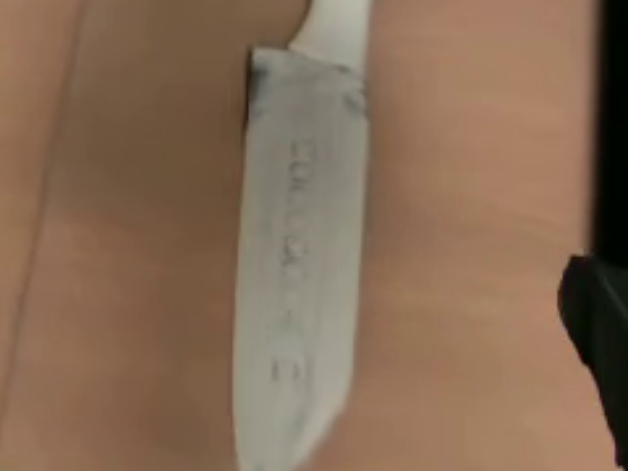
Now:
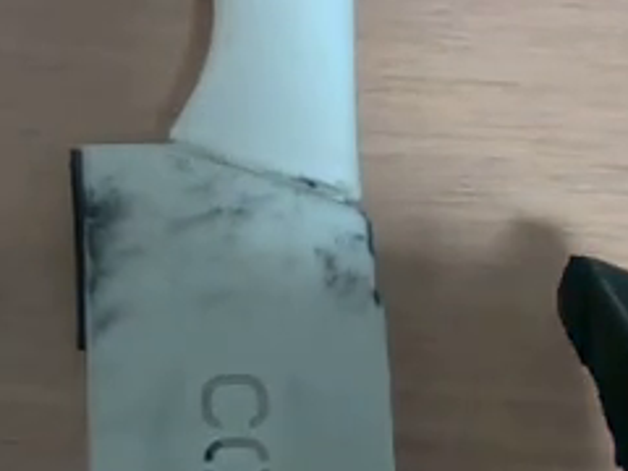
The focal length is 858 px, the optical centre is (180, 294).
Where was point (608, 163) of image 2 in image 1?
[492, 69]
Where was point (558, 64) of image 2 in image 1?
[475, 22]
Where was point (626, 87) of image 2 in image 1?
[508, 35]
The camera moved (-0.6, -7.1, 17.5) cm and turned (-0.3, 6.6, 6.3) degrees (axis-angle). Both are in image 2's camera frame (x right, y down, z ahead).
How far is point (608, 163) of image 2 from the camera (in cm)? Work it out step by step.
Same point in image 1: (492, 69)
Lens distortion: small
Corrected for the turn = (492, 69) rotated by (0.3, -6.6, -6.3) degrees = (359, 45)
Shift in x = 359 − 608 = -249 px
Pixels from centre = 359 − 180 = 179 px
Depth = (focal length × move right − pixels from centre × move ahead) / shift = (858 × (-0.6) − 179 × 17.5) / (-249) = (-514.8 − 3132.5) / (-249) = -3647.3 / (-249) = 14.6 cm
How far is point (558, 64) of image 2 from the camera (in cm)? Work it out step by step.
Same point in image 1: (475, 22)
Lens distortion: small
Corrected for the turn = (475, 22) rotated by (0.3, -6.6, -6.3) degrees = (338, 1)
Shift in x = 338 − 558 = -220 px
Pixels from centre = 338 − 180 = 158 px
Depth = (focal length × move right − pixels from centre × move ahead) / shift = (858 × (-0.6) − 158 × 17.5) / (-220) = (-514.8 − 2765) / (-220) = -3279.8 / (-220) = 14.9 cm
